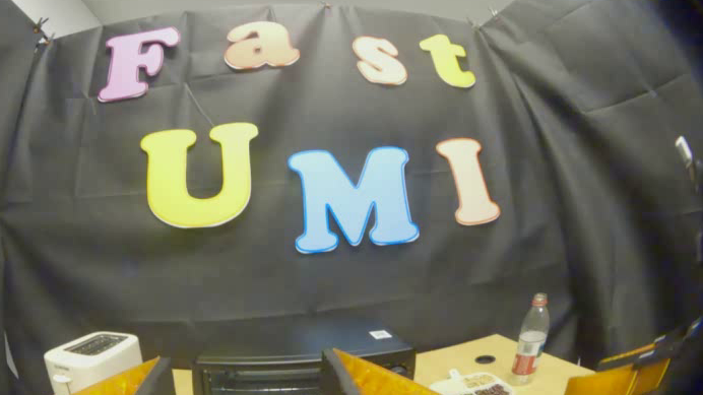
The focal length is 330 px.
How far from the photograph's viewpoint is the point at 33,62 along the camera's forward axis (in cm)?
74.9

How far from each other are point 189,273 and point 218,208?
0.742 ft

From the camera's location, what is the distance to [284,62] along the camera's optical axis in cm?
107.1

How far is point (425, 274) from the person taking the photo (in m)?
0.941

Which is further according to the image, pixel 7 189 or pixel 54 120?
pixel 54 120

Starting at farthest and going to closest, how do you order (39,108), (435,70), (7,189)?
(435,70) > (39,108) > (7,189)

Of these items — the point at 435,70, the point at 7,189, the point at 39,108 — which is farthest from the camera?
the point at 435,70

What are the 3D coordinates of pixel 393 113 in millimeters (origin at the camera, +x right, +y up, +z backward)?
(161, 324, -1096)

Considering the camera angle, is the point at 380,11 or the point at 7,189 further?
the point at 380,11

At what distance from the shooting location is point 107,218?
2.424 ft

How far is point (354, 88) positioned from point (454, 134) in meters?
0.401

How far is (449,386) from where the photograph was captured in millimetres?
605

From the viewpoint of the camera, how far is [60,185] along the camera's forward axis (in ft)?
2.306

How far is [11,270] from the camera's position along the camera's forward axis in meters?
0.540

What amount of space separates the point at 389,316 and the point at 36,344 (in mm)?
1107

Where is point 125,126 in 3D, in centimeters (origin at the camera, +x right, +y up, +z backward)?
(-71.0, 28.0, -84.2)

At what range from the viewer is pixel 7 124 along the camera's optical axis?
592mm

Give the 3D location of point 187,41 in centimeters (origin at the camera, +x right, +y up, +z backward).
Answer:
(-58.4, 72.3, -102.7)

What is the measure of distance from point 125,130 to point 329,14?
101.5cm

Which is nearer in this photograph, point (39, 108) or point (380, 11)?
point (39, 108)

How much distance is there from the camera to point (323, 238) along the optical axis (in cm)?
90.6

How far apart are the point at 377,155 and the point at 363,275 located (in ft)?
1.355

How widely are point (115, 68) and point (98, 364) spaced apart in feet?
3.800
